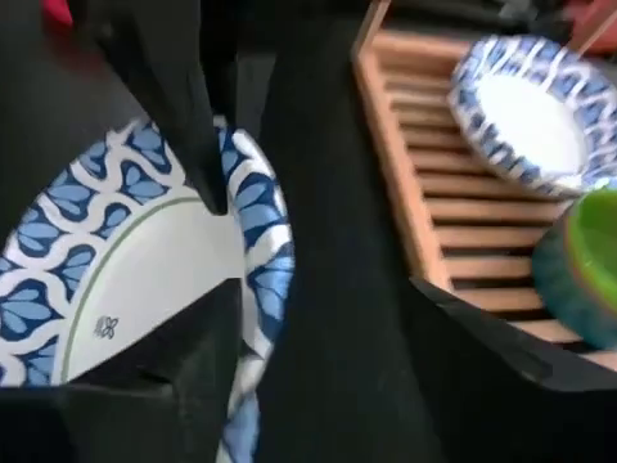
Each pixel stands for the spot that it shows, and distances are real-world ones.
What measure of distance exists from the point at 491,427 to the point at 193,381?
4.9 centimetres

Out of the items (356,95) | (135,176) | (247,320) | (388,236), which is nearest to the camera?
(247,320)

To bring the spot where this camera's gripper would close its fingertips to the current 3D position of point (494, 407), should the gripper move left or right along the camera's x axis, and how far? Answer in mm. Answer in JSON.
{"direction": "right", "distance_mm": 23}

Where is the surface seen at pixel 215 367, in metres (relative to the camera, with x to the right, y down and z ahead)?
(-0.018, 0.026, 0.080)

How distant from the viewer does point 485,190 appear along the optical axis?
14.14 inches

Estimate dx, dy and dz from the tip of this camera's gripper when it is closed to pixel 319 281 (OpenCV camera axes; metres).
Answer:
(0.000, 0.014, 0.170)

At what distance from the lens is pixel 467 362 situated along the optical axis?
0.077 m

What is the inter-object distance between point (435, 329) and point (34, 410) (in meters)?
0.073

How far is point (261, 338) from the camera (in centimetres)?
9.7

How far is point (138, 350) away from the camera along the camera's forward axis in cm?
7.0

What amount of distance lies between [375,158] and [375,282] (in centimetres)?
11.3

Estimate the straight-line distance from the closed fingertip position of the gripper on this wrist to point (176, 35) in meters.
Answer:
0.082

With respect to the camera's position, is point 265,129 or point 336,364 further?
point 265,129

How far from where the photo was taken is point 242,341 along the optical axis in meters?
0.099

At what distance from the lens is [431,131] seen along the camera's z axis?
1.267 ft

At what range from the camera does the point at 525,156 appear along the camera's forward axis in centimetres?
32.0

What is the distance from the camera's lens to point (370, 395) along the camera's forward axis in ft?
0.817

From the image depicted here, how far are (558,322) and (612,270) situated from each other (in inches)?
2.59

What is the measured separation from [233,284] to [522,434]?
0.065 m

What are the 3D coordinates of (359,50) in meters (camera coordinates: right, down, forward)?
(0.047, -0.169, 0.397)

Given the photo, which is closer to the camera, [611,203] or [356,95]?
[611,203]

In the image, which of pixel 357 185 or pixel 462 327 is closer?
pixel 462 327

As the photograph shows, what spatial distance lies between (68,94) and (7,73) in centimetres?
4.6

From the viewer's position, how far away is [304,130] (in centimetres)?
34.8

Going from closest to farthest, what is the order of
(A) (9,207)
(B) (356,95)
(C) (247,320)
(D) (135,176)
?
(C) (247,320) < (D) (135,176) < (A) (9,207) < (B) (356,95)

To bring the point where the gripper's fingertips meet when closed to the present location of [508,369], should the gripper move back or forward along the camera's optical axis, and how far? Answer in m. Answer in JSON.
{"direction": "back", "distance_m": 0.045}

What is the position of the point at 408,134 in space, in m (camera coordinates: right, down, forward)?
(0.087, -0.085, 0.373)
